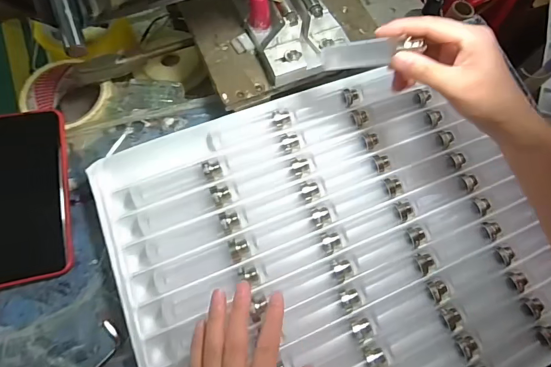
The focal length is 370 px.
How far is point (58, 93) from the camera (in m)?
0.404
